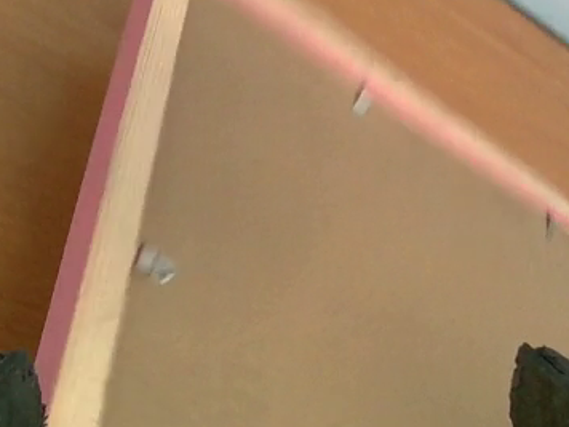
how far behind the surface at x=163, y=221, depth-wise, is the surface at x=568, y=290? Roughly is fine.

8 in.

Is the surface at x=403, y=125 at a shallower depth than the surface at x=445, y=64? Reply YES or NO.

YES.

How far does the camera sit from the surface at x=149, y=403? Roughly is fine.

8 in.

